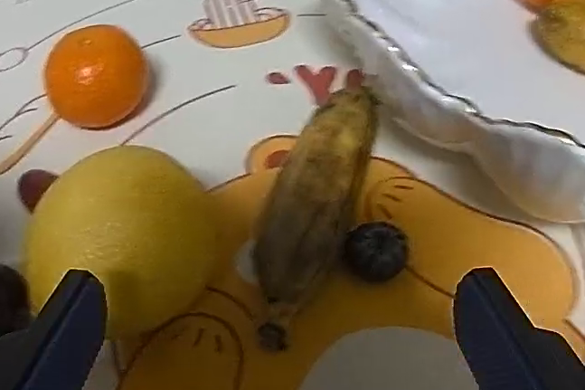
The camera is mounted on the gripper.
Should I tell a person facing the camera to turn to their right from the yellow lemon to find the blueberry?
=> no
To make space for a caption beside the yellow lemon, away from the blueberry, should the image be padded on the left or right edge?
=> left
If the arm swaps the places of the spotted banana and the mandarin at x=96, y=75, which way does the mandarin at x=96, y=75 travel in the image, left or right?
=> right
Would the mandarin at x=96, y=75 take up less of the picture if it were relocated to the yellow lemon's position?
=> no
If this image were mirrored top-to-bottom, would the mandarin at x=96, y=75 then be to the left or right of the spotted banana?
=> left
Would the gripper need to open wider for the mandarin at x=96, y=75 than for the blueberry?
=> yes
